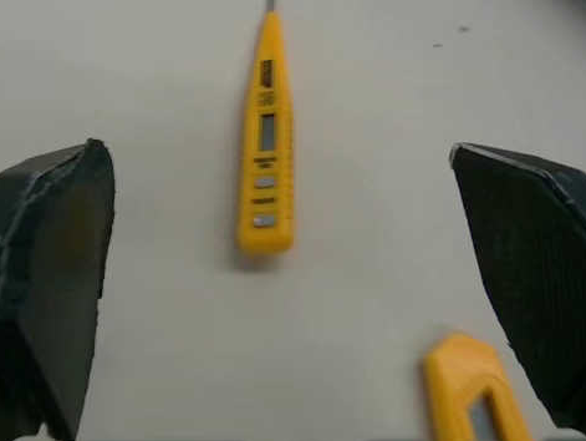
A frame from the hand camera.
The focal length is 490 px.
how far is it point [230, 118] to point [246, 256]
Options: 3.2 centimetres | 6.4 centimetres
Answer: 6.4 centimetres
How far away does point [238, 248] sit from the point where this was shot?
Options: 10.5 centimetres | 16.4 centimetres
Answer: 16.4 centimetres
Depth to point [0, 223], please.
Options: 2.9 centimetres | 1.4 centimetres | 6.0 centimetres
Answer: 6.0 centimetres
